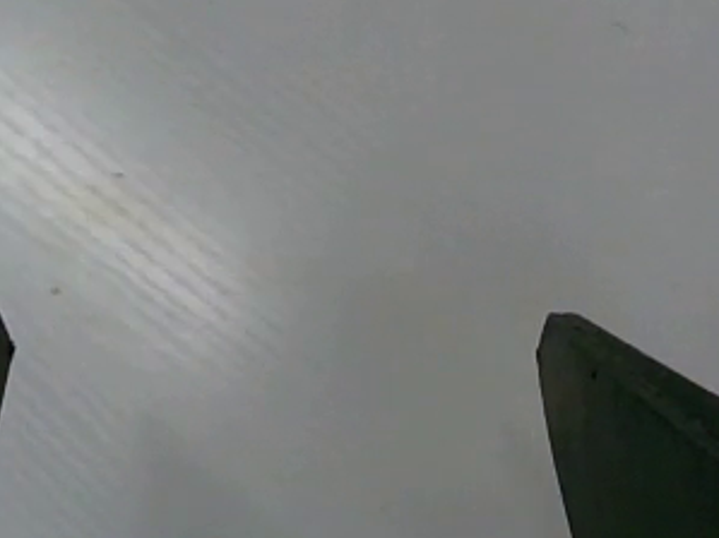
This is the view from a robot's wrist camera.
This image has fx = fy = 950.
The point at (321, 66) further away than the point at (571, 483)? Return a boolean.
True
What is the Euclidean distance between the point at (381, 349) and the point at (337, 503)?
Looks like 1.6 inches.
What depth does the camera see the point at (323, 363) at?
It's 10.0 inches away.
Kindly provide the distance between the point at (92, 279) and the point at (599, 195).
The distance is about 5.6 inches.
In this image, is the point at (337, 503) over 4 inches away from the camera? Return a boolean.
True
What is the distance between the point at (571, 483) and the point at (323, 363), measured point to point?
Close to 4.9 inches.
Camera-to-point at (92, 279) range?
About 9.9 inches from the camera.
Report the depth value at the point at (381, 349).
It's 10.0 inches away.
